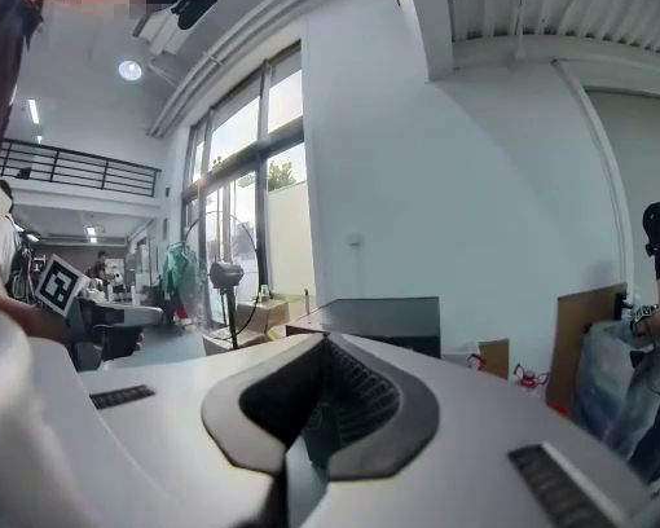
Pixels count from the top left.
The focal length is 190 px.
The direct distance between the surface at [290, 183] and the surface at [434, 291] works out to six feet.
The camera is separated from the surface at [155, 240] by eleven feet.
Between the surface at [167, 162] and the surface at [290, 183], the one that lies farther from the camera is the surface at [167, 162].
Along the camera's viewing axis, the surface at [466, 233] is three feet out.
